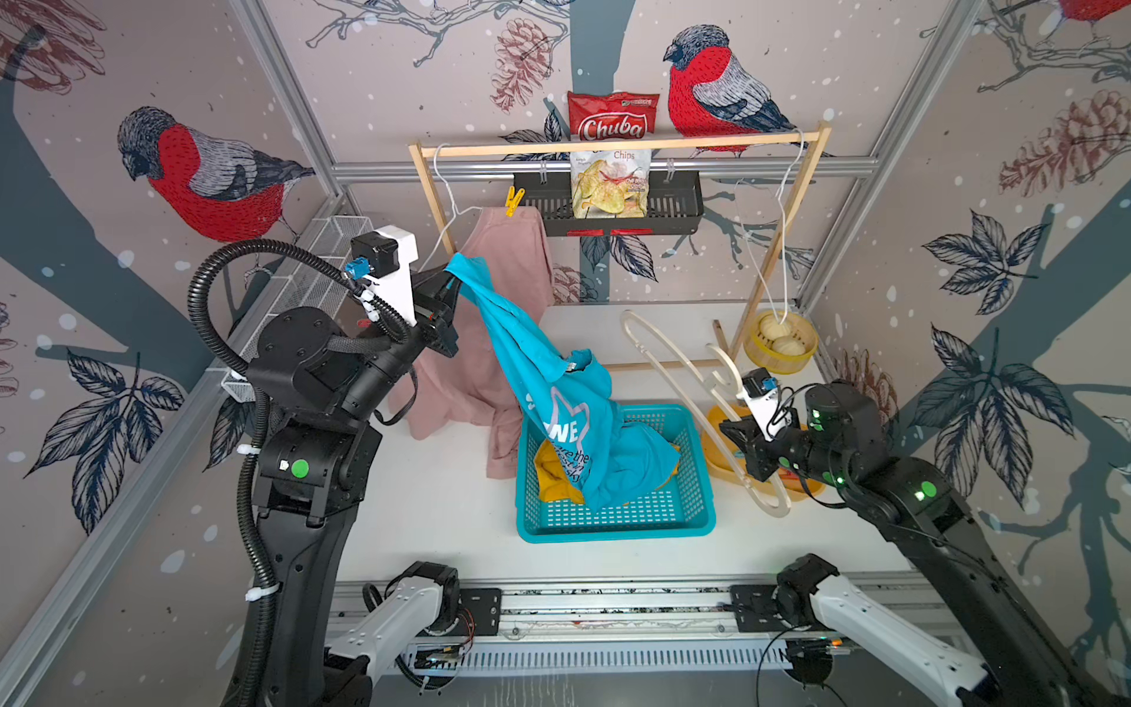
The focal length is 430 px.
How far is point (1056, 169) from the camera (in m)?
0.61
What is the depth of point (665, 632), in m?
0.74
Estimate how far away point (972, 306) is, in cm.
74.1
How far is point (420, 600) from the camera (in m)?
0.60
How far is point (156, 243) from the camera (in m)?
0.59
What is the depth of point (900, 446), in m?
0.92
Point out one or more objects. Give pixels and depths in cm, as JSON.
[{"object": "pink-grey t-shirt", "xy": [477, 390], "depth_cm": 91.1}, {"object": "wooden ring hanger", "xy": [724, 380], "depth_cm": 60.9}, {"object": "yellow t-shirt", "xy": [556, 484], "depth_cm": 85.7}, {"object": "white hanger of pink shirt", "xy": [436, 148], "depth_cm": 61.0}, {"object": "yellow clothespin", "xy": [513, 198], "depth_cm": 78.2}, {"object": "teal t-shirt", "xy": [572, 408], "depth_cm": 69.8}]
